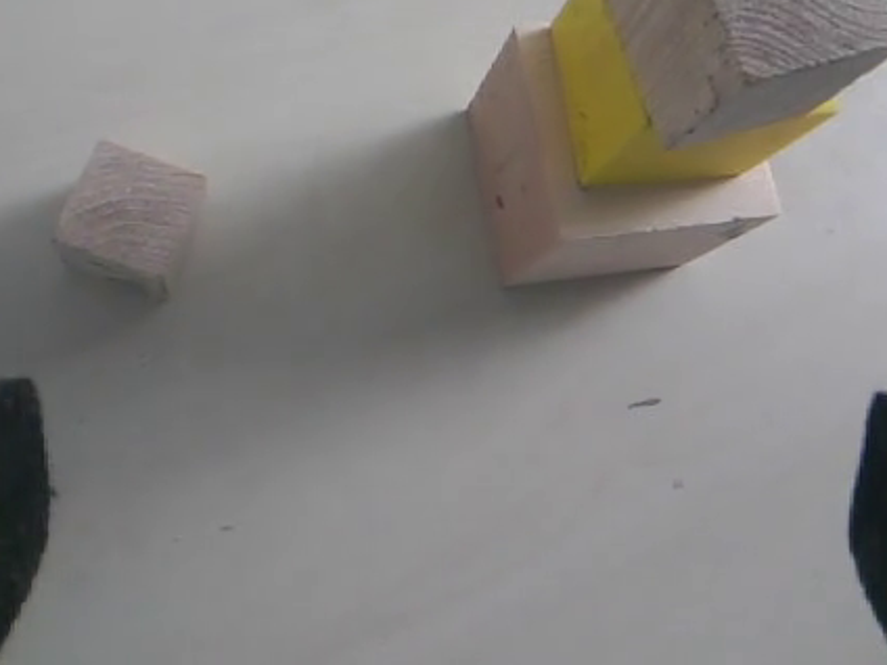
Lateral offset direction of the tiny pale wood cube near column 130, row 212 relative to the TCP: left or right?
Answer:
left
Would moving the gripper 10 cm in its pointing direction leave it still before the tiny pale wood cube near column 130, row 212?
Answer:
yes
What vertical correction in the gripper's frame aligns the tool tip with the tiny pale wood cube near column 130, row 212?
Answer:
down 5.7 cm
